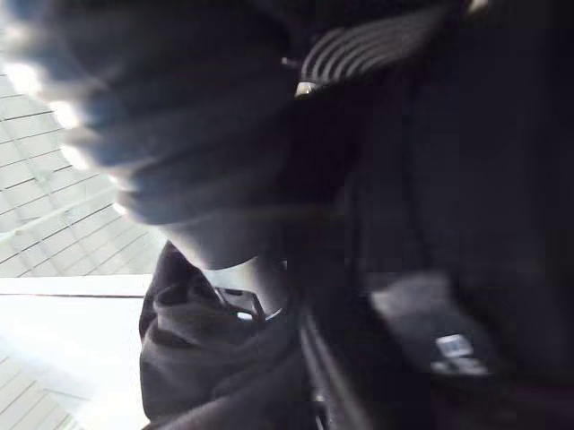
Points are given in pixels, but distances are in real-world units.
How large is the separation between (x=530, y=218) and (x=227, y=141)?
3.20 inches

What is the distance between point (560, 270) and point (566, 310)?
1.0cm

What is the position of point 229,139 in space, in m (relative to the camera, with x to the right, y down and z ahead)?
(-0.011, -0.019, 0.061)

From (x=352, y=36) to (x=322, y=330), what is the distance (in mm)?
106

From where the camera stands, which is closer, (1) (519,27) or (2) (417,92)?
(1) (519,27)

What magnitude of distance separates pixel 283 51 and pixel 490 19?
0.056m

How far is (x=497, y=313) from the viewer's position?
0.242 feet

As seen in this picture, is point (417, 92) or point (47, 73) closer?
point (47, 73)

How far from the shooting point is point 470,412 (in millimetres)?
66

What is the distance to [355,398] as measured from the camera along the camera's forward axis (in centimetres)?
6.9

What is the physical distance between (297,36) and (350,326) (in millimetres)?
78

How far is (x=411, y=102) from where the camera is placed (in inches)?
3.38

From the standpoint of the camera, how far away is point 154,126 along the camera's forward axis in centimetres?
5.4

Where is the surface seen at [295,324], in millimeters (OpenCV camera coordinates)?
(5, 29, 80)

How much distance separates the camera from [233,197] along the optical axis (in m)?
0.066

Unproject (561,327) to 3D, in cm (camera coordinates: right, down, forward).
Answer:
(7.1, 2.6, 6.7)

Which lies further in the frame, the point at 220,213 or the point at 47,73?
the point at 220,213

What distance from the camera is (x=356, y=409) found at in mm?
67

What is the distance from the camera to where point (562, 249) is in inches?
2.68

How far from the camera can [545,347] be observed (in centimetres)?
6.8
